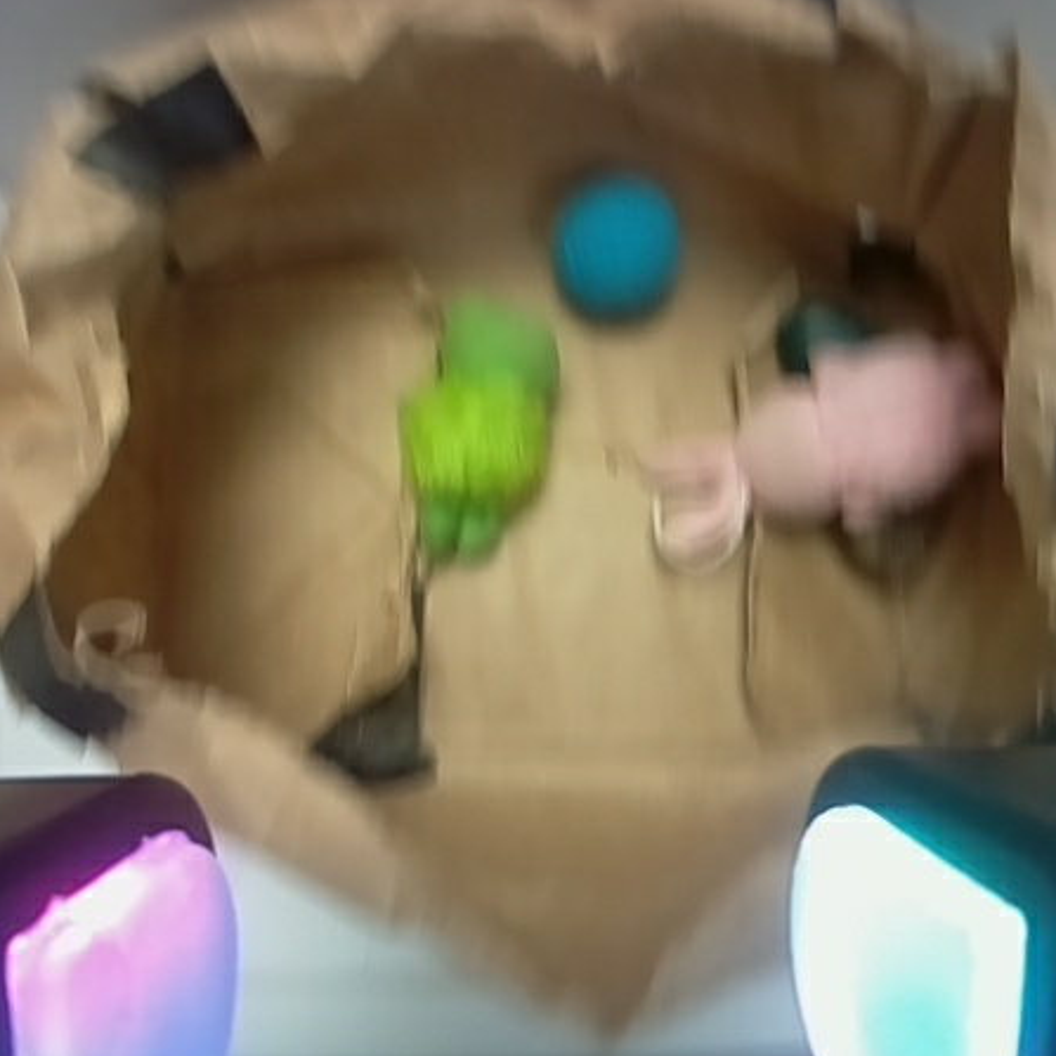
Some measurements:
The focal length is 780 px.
Is the brown paper bag located at (187, 362) on the right-hand or left-hand side of the blue ball located at (617, 225) in this picture?
left
Is the width of the blue ball located at (617, 225) over 0.018 meters? (yes/no)
yes
